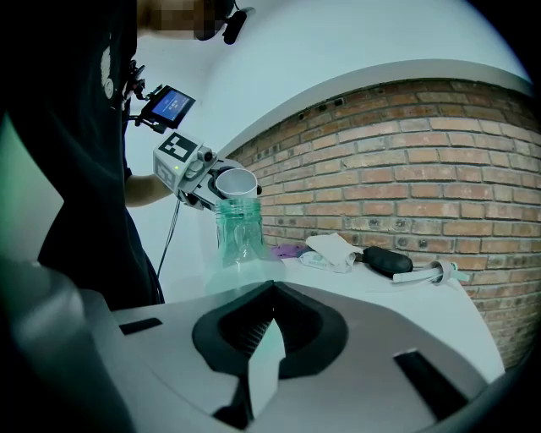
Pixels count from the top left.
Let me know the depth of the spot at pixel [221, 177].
21.9 centimetres

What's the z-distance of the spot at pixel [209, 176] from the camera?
21.4 centimetres

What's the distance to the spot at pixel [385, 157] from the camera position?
34.1 centimetres

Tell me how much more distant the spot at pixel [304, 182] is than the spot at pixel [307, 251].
11.7 centimetres

